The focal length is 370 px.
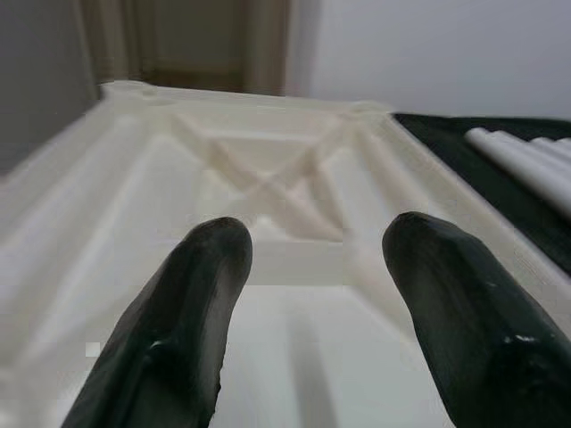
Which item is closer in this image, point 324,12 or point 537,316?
point 537,316

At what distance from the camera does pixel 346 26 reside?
1.571 feet

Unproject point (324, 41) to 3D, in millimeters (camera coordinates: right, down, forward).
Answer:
(50, -230, 479)

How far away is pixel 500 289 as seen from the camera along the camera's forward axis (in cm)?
6.2

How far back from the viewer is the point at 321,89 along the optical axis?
1.611ft

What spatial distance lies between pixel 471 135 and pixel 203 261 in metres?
0.53

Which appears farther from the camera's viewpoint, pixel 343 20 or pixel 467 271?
pixel 343 20

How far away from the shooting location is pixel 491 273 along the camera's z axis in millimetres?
65

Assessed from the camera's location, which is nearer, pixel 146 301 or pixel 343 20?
pixel 146 301

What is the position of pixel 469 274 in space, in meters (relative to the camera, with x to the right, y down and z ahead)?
(0.033, 0.011, 0.066)

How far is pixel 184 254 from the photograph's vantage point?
7.3 cm

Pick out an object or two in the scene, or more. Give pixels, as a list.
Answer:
- ribbed underside [268,177]

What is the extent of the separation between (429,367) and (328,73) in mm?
469

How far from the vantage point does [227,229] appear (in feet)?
0.29

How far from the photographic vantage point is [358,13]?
1.560ft

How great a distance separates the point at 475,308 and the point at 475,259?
1.1cm

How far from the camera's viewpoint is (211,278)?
69 millimetres

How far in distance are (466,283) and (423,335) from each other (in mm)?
20
